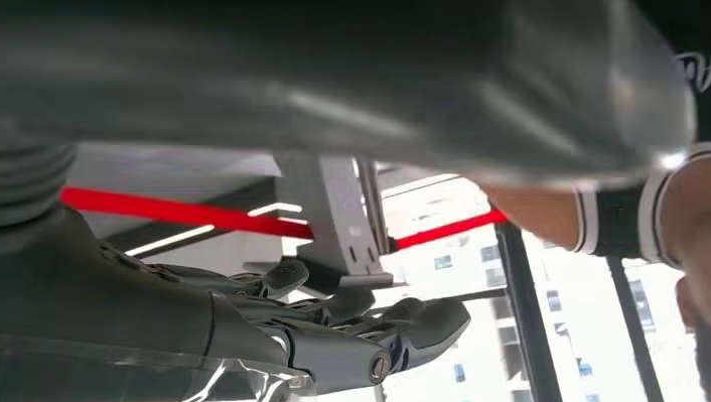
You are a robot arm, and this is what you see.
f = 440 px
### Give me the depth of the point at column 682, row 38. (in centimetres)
About 68.1cm.

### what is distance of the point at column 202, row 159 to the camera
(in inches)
About 122.8in.

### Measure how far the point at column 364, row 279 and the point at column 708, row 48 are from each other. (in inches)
About 36.3in.

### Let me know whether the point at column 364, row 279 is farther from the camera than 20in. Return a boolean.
True

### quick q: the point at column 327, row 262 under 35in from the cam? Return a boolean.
False

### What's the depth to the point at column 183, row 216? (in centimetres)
About 97.6cm.

